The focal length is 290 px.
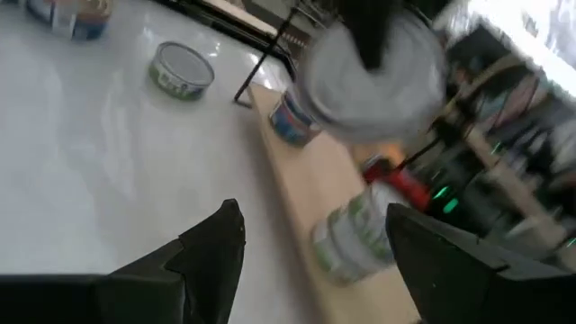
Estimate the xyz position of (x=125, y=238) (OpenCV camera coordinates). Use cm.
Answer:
(-15.4, 6.7, 26.2)

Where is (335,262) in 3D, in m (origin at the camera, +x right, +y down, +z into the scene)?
(0.044, 0.106, 0.314)

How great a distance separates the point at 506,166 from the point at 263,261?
10.061 ft

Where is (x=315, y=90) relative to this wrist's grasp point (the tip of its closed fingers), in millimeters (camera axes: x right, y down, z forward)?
(2, -64, 70)

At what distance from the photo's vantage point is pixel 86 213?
25.3cm

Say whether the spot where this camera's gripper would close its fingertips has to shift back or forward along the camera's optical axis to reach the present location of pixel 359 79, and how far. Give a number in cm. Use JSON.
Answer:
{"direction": "forward", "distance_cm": 6.2}

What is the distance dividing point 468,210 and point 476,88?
118.9 centimetres

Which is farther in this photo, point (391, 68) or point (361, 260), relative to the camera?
point (361, 260)

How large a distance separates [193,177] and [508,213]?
3.055m

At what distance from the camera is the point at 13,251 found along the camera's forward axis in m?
0.209

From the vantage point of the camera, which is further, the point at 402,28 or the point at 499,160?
the point at 499,160

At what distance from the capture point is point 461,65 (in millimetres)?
2888

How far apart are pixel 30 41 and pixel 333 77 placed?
353mm

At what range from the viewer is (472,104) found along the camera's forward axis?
2876 mm

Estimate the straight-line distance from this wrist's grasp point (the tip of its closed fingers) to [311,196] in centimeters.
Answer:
29.4

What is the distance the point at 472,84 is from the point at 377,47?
3.231 meters

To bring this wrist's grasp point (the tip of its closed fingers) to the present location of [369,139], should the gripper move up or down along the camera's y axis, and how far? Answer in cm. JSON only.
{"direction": "up", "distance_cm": 3.3}

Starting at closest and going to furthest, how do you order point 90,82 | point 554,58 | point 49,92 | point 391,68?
point 391,68 → point 49,92 → point 90,82 → point 554,58

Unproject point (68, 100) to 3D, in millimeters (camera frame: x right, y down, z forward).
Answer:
(-239, -67, 305)

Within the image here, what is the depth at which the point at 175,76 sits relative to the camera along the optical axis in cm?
38.9

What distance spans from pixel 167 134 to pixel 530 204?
308.0 cm

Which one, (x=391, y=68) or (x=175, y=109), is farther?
(x=175, y=109)

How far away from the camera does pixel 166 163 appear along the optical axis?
33.7 cm

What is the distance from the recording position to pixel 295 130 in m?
0.425

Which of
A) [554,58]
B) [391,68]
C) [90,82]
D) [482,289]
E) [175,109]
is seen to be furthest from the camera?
[554,58]

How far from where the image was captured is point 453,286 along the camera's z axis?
7.0 cm

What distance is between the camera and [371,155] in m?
2.648
